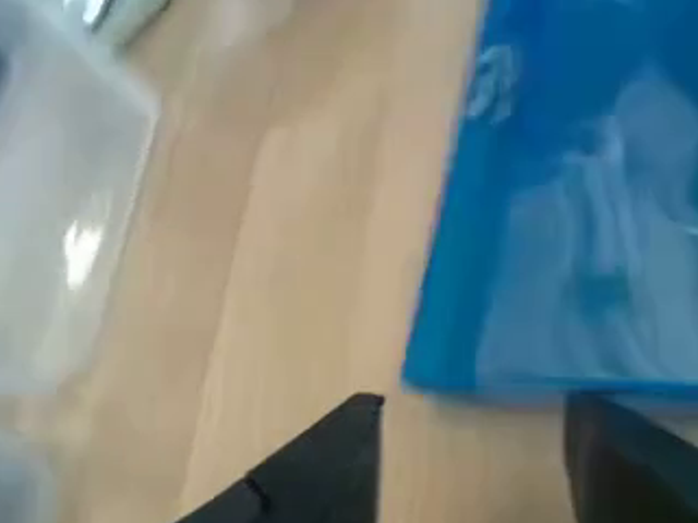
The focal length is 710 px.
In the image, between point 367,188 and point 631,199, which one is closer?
point 631,199

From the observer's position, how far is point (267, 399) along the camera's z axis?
16.8cm

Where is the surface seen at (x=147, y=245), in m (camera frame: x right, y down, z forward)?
(-0.064, -0.005, 0.234)

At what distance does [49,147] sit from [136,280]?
48 mm

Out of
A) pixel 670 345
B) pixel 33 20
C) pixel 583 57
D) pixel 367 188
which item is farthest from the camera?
pixel 33 20

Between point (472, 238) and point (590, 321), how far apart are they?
0.03 metres

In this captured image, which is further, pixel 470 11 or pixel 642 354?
pixel 470 11

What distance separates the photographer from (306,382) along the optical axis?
161 millimetres

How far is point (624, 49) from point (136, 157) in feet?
0.57

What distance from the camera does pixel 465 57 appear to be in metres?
0.17

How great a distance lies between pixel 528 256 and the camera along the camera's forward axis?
135 millimetres

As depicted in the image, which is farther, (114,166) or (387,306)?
(114,166)

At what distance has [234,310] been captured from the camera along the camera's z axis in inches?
7.48

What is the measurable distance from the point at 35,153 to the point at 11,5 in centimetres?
4.3

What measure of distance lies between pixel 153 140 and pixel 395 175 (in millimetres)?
124

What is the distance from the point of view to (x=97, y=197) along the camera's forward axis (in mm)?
242

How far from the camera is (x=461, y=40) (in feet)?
0.58

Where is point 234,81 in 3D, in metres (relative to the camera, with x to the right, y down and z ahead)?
(-0.037, -0.059, 0.243)

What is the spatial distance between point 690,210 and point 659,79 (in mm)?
30

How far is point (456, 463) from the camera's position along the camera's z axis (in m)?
0.13

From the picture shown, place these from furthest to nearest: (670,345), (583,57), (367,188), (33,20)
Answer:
(33,20) → (367,188) → (583,57) → (670,345)

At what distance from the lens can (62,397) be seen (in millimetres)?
228

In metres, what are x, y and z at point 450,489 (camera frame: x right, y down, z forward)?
(0.019, 0.042, 0.126)
